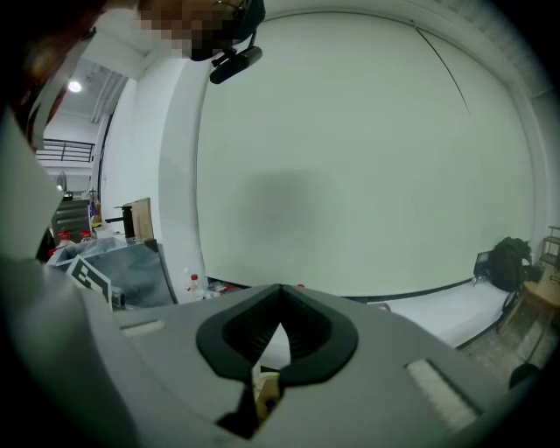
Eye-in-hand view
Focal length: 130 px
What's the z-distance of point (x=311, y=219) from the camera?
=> 53.5 cm
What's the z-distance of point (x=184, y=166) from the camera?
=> 59.8 cm
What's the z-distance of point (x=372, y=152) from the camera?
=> 44.2 cm
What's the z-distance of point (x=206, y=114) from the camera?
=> 60.3 cm
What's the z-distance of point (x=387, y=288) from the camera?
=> 47.8 cm
